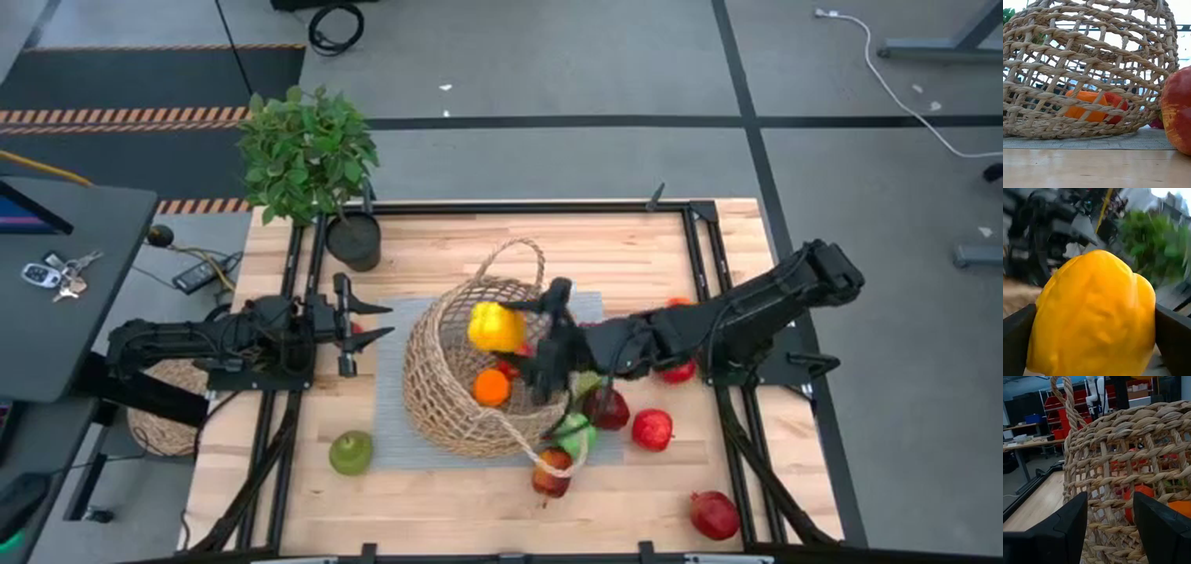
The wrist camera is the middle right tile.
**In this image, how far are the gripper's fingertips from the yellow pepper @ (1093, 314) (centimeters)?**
2.5 cm.

